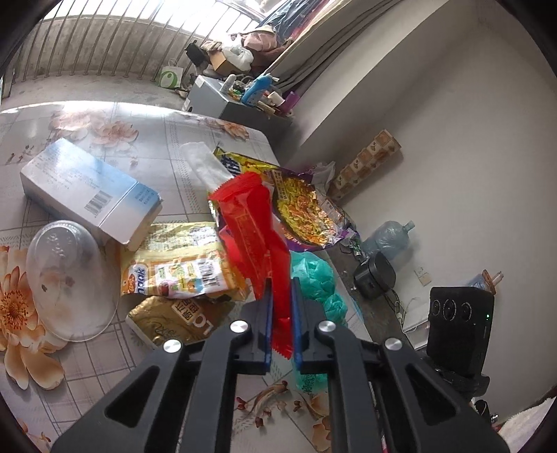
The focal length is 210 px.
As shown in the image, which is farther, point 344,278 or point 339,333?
point 344,278

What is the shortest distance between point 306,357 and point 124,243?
0.149 m

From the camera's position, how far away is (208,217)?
252 mm

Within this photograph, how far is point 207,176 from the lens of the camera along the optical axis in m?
0.245

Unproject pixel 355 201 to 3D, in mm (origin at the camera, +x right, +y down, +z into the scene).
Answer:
(675, -291, 1764)

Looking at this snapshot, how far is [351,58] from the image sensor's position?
984 mm

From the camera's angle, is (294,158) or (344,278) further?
(294,158)

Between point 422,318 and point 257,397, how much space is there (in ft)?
5.390

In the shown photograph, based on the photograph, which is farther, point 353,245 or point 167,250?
point 353,245

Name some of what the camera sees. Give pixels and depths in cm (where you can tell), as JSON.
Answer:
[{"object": "purple-yellow foil bag", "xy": [299, 202], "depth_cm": 37.6}, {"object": "gold packet", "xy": [174, 320], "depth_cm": 12.9}, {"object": "blue-white carton", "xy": [87, 189]}, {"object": "green bag", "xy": [321, 278]}, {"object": "red foil wrapper", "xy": [251, 223]}, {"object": "flowered table", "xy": [104, 114]}]

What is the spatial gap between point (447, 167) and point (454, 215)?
0.377 meters

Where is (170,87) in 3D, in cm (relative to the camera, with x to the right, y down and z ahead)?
(-102.3, -138.7, 147.1)

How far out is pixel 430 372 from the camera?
46 mm

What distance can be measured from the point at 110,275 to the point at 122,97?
66.52 inches

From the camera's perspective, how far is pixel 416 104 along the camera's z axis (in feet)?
4.098

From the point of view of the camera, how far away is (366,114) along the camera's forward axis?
134.0cm

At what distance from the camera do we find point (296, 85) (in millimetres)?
1242

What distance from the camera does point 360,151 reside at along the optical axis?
61.58 inches
